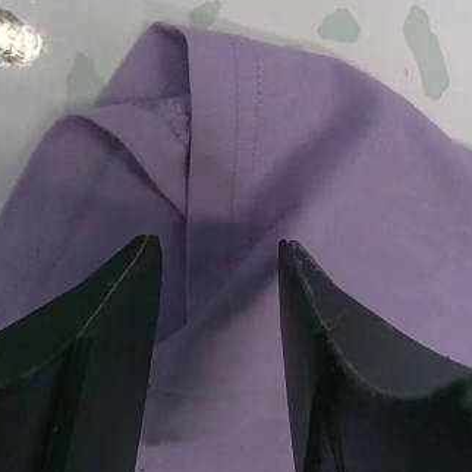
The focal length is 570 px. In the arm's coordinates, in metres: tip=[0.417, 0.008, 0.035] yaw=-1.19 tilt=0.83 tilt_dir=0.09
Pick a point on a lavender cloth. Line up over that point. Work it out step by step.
Lavender cloth: at (226, 145)
Where the gripper would land: (202, 237)
Gap right in the image ≈ 0.006 m
Gap up in the image ≈ 0.027 m
Image right, in the arm's axes = (cos(yaw), sin(yaw)) = (cos(-1.19), sin(-1.19)) = (0.372, -0.928)
Image up, in the arm's axes = (-sin(yaw), cos(yaw)) = (0.928, 0.372)
Move = gap right · image right + gap up · image up = 0.006 · (0.372, -0.928) + 0.027 · (0.928, 0.372) = (0.027, 0.004) m
Target = tip + move = (0.417, 0.008) + (0.027, 0.004) = (0.444, 0.012) m
Length of the move = √(0.027² + 0.004²) = 0.027 m
Lined up to begin with (within 0.02 m)? 0.027 ≥ 0.02, so no
